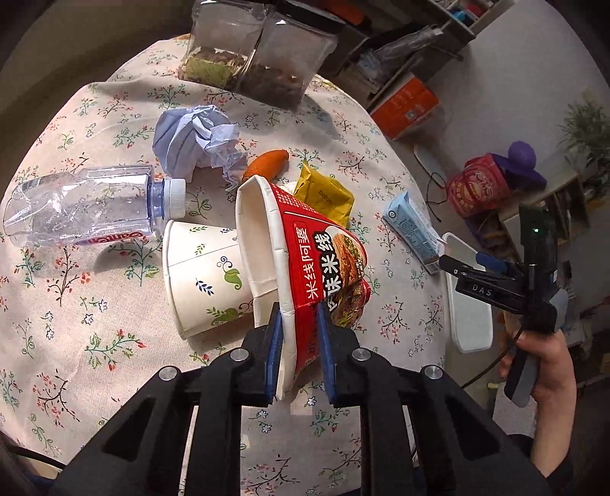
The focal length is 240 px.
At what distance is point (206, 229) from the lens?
154 mm

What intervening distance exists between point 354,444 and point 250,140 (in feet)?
1.165

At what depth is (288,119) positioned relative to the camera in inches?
10.55

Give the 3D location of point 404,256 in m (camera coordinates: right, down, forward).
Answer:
(0.142, 0.006, 0.298)

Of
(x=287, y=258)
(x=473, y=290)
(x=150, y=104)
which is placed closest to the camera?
(x=287, y=258)

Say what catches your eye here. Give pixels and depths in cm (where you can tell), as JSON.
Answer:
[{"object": "red noodle cup", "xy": [305, 248], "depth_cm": 11.6}, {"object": "crushed plastic bottle", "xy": [88, 206]}, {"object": "white paper cup", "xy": [201, 275], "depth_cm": 13.5}]

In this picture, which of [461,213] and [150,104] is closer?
[150,104]

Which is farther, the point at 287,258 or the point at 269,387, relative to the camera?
the point at 287,258

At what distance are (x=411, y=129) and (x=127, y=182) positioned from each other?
1.202 m

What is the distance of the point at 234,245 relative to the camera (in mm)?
151

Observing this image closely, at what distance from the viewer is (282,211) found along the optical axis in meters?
0.112

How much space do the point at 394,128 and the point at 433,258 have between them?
93.6 cm

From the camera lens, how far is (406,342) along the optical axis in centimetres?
25.0

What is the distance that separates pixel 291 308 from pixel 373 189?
267mm

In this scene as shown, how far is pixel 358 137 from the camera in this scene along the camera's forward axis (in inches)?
13.95

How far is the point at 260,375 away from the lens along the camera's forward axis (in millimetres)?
69

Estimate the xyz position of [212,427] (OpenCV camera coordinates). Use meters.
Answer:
(-0.022, 0.044, 0.045)

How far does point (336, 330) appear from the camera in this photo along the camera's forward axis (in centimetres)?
9.3
